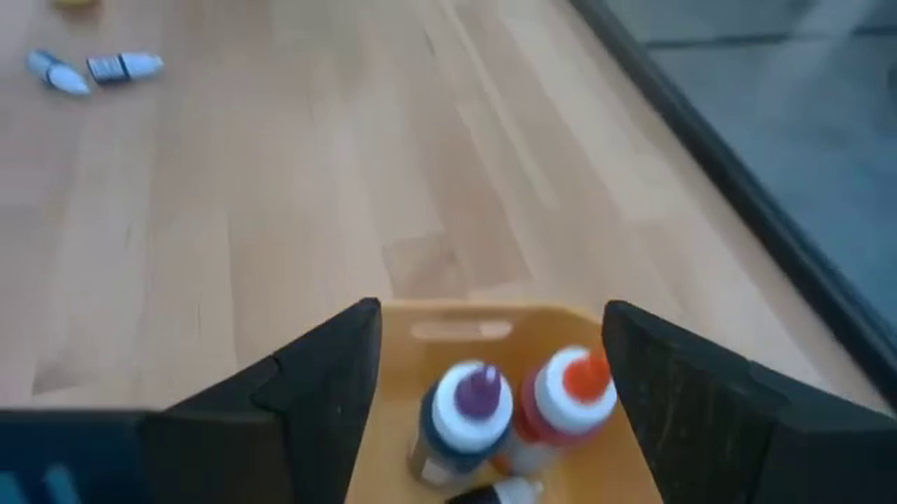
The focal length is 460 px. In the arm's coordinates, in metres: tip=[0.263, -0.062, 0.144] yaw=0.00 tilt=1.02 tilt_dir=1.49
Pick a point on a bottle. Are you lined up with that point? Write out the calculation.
Bottle: at (565, 403)
Where the gripper would land if it went straight down: (453, 417)
Error right in the image: about 0.040 m
Error up in the image: about 0.004 m
Image right, in the arm's axes = (cos(yaw), sin(yaw)) = (cos(0.00), sin(0.00)) = (1.000, 0.000)
Image up, in the arm's axes = (-sin(yaw), cos(yaw)) = (0.000, 1.000)
Move = error right * image right + error up * image up = 0.040 * (1.000, 0.000) + 0.004 * (0.000, 1.000) = (0.040, 0.004) m
New position = tip + move = (0.263, -0.062) + (0.040, 0.004) = (0.303, -0.058) m
Distance to move = sqrt(0.040^2 + 0.004^2) = 0.040 m
Lined up (within 0.02 m)? 0.040 >= 0.02, so no
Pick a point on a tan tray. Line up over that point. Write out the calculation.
Tan tray: at (437, 333)
Where the gripper would land if it went straight down: (453, 417)
Error right in the image: about -0.003 m
Error up in the image: about 0.046 m
Image right, in the arm's axes = (cos(yaw), sin(yaw)) = (cos(0.00), sin(0.00)) = (1.000, 0.000)
Image up, in the arm's axes = (-sin(yaw), cos(yaw)) = (0.000, 1.000)
Move = error right * image right + error up * image up = -0.003 * (1.000, 0.000) + 0.046 * (0.000, 1.000) = (-0.003, 0.046) m
New position = tip + move = (0.263, -0.062) + (-0.003, 0.046) = (0.260, -0.016) m
Distance to move = sqrt((-0.003)^2 + 0.046^2) = 0.046 m
Lined up before the move (within 0.02 m)? 0.046 >= 0.02, so no
